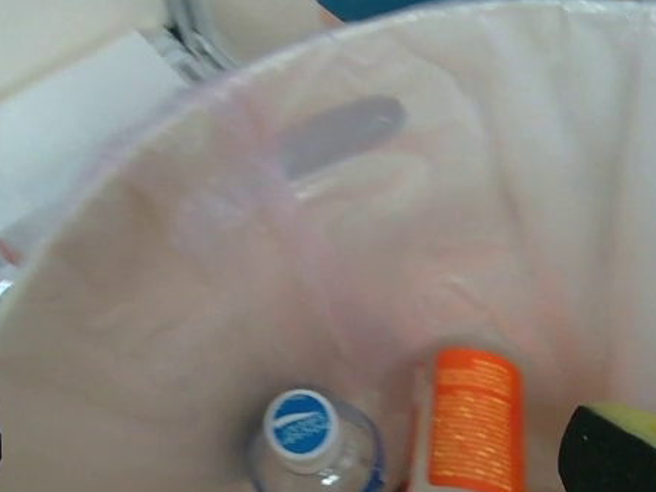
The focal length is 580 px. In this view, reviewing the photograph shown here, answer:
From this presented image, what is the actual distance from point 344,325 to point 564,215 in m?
0.108

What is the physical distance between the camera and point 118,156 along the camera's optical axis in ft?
0.467

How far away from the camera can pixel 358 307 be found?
0.898ft

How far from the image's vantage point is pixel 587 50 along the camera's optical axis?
0.171 metres

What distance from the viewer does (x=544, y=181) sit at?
214mm

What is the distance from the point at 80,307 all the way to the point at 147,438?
0.070m

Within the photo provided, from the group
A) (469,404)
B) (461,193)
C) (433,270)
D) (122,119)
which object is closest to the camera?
(461,193)

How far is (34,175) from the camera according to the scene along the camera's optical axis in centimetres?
51.9

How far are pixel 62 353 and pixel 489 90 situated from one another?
147 mm

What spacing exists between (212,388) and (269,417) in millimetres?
32

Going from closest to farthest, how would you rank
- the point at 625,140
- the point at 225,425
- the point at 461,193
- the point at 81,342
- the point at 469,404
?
the point at 81,342 → the point at 625,140 → the point at 461,193 → the point at 225,425 → the point at 469,404

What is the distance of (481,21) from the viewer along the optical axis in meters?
0.167

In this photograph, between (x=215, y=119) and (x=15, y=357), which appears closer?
(x=15, y=357)

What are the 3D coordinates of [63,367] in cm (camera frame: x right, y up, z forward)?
(-6.8, -3.2, 14.5)

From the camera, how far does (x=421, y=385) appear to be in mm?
335

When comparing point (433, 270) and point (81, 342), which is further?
point (433, 270)

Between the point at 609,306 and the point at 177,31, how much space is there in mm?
562

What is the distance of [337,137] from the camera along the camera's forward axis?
190 millimetres

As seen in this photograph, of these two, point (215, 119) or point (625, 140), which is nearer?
point (215, 119)

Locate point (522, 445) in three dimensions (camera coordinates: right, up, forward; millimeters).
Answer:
(98, -101, 306)

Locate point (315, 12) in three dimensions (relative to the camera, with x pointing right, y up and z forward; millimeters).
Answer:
(-10, 181, 441)

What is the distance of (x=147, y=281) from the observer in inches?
6.55

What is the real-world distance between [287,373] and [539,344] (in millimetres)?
128
